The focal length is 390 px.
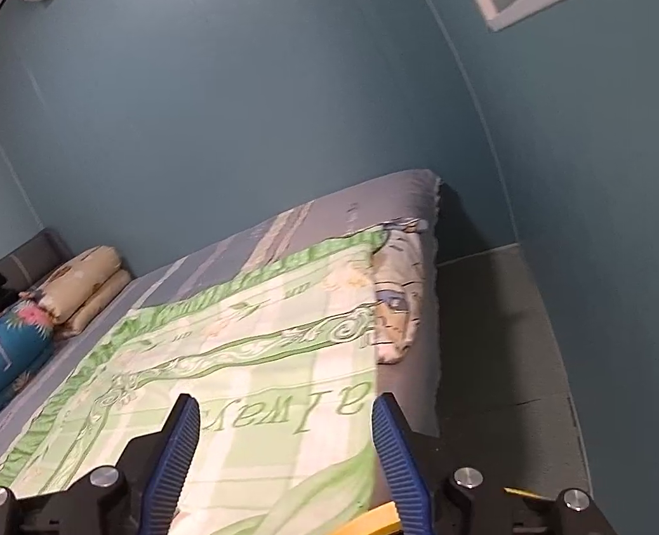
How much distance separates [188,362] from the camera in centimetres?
81.4

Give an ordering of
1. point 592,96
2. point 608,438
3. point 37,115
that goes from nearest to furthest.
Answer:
point 592,96, point 608,438, point 37,115

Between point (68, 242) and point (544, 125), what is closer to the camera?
point (544, 125)

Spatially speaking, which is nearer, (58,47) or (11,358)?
(11,358)

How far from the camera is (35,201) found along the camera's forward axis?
7.131ft

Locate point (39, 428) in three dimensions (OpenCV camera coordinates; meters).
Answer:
(-0.865, 0.474, 0.860)

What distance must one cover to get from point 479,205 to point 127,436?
1522 mm

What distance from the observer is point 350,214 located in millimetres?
1292

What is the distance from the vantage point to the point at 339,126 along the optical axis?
1.56 metres

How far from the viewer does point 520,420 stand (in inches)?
33.80

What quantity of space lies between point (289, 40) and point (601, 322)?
58.46 inches

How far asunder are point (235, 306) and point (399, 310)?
0.44 metres

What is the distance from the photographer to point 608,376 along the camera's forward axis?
0.50 m

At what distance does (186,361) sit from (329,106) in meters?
1.18

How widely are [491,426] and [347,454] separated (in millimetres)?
626

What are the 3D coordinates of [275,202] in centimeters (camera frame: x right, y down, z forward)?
(-24.7, -30.5, 180.1)

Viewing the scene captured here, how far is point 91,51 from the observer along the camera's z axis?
62.15 inches

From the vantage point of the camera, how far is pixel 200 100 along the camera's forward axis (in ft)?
5.34

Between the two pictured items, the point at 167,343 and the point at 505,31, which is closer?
the point at 505,31

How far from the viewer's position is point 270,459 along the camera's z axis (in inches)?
18.25

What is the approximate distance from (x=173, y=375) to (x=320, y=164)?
1.16 metres

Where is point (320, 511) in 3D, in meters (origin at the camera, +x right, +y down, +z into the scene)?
(-0.004, 0.266, 0.368)

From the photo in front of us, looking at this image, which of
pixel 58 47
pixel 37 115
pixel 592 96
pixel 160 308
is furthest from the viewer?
pixel 37 115
